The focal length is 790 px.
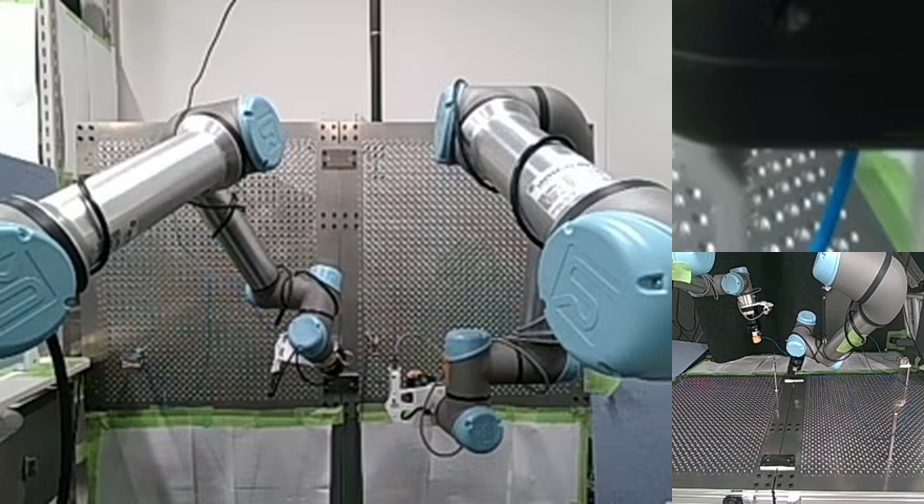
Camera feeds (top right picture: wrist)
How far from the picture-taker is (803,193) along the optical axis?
1.254 ft

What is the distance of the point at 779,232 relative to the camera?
1.100 ft

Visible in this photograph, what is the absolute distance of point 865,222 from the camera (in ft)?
1.260

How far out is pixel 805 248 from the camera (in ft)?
1.093

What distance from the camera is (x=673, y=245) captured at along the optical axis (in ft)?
0.949

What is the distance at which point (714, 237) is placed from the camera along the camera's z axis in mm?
306

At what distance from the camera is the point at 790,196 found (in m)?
0.371
